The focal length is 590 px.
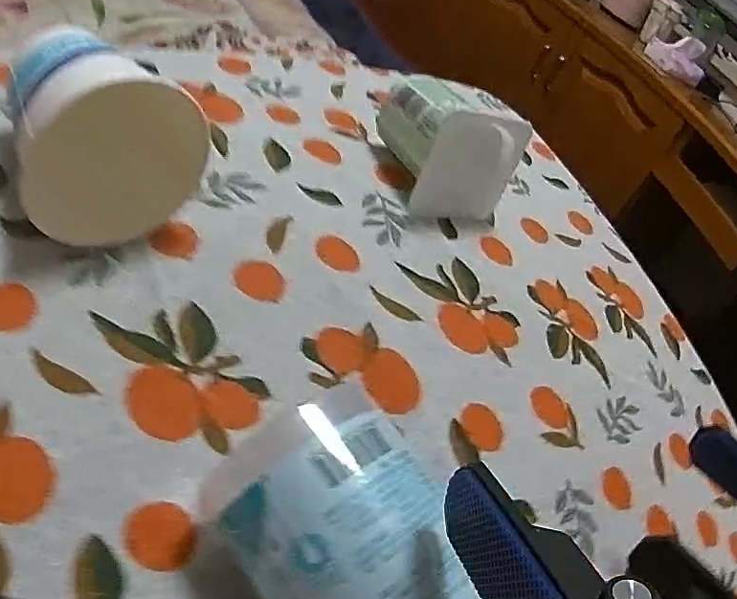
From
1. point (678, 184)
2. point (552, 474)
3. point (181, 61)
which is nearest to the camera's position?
point (552, 474)

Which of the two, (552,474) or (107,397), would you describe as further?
(552,474)

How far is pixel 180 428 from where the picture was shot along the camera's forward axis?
0.571 feet

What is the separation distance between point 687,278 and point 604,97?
1.501ft

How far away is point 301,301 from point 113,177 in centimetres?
8.6

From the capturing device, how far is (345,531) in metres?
0.121

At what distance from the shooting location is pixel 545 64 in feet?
4.616

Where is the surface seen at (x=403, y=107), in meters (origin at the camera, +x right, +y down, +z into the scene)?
(0.022, -0.100, 0.300)

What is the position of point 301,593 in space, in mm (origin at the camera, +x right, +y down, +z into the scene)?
(-12, 65, 120)

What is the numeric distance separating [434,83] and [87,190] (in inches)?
7.91

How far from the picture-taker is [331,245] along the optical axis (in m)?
0.258

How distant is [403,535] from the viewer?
12.4 cm

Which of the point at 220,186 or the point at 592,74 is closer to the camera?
the point at 220,186

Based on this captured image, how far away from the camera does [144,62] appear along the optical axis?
0.298 metres

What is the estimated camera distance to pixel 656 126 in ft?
3.908

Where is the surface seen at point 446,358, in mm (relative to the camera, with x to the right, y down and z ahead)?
(33, 24, 245)

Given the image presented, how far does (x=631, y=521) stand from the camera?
9.22 inches

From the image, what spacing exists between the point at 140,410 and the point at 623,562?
0.205 metres

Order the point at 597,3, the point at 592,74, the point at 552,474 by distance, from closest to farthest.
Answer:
the point at 552,474
the point at 592,74
the point at 597,3

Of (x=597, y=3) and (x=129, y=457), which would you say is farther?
(x=597, y=3)

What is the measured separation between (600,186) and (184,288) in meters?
1.324

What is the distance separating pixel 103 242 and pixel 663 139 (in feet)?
4.251

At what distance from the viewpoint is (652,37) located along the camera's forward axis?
49.99 inches
